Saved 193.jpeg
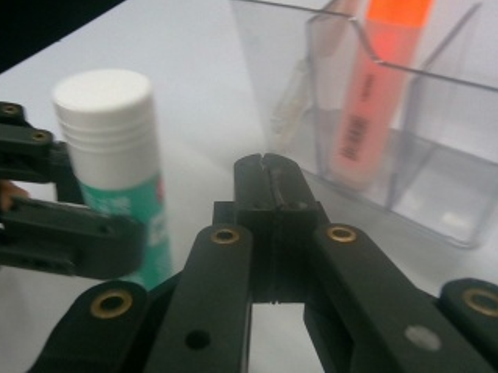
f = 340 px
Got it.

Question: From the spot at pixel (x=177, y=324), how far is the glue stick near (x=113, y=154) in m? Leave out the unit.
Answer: 0.058

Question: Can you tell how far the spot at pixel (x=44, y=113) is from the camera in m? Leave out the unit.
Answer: 0.307

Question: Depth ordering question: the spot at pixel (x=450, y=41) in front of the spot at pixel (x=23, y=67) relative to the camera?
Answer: yes

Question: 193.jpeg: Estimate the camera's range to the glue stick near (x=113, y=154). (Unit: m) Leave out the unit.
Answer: 0.094

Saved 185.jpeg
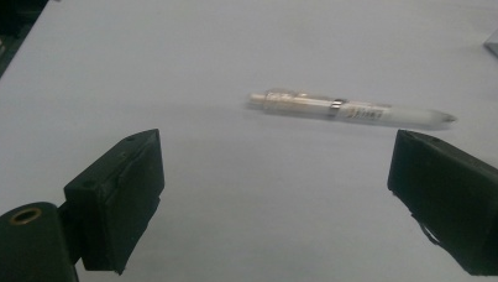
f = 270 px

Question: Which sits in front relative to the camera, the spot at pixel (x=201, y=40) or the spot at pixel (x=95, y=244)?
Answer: spot at pixel (x=95, y=244)

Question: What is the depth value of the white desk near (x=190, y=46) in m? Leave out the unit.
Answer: 0.198

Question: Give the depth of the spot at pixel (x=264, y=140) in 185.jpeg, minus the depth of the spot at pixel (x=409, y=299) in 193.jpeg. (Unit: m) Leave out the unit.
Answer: 0.103

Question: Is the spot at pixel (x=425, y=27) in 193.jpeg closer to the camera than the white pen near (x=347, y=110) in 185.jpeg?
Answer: yes

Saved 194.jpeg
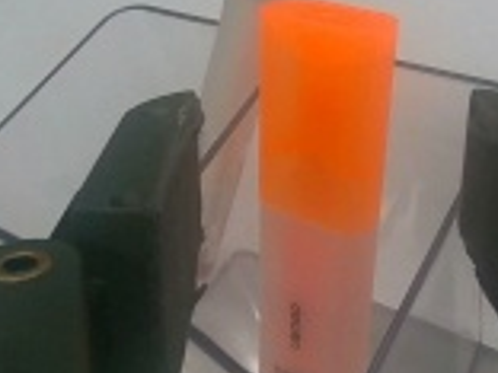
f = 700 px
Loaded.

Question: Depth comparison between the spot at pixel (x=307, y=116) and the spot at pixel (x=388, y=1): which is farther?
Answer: spot at pixel (x=388, y=1)

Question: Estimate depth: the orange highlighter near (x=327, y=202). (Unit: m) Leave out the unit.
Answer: 0.130

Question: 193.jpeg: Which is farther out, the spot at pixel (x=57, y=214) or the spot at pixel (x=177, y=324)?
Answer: spot at pixel (x=57, y=214)

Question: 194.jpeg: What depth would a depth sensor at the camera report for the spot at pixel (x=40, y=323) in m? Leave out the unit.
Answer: 0.065

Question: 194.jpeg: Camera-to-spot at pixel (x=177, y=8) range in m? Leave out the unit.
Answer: 0.328

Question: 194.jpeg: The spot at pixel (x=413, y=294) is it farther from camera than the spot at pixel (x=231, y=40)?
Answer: no

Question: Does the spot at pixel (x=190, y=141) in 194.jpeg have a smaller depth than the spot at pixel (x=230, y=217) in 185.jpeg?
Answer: yes

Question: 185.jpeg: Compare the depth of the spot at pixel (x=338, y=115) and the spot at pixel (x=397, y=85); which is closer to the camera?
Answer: spot at pixel (x=338, y=115)

